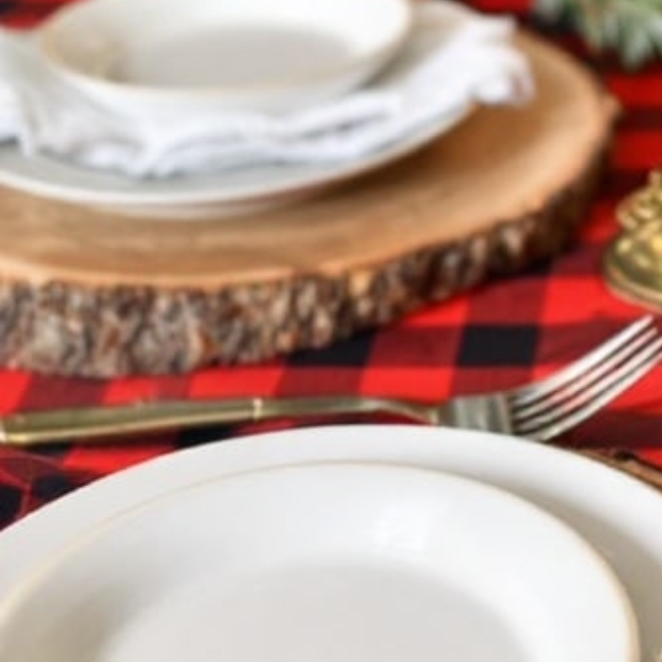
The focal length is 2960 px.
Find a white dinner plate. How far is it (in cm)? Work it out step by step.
Location: (228, 34)
Edge pixels: (42, 50), (411, 18)
Span in pixels = √((411 − 42)² + (50 − 18)²) = 370 px
Real span ≈ 18.6 cm
Depth = focal length × real span ÷ span in pixels = 2960 × 18.6 ÷ 370 = 148.8 cm
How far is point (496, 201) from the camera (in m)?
1.354
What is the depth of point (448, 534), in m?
1.069
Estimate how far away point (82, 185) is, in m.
1.330
